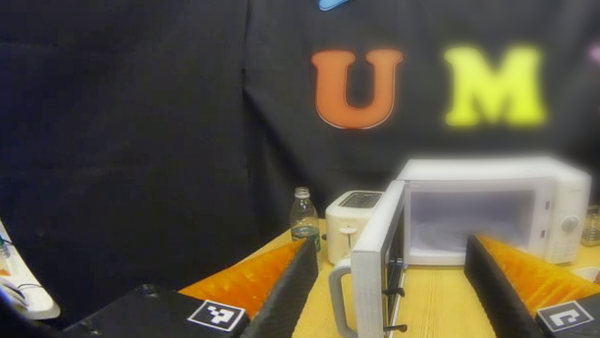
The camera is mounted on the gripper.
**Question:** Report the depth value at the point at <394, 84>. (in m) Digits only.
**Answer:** 0.940

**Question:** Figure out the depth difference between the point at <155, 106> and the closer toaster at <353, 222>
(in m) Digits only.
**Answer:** 0.201

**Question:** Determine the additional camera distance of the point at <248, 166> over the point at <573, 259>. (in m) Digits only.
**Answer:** 0.648

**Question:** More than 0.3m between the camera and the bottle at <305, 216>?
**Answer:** yes

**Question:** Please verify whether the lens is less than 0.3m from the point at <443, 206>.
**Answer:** no

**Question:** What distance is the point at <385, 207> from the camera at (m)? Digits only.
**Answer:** 0.431

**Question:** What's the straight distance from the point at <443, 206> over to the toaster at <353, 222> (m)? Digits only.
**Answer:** 0.205

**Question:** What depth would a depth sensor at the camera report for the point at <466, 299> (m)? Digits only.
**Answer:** 0.481

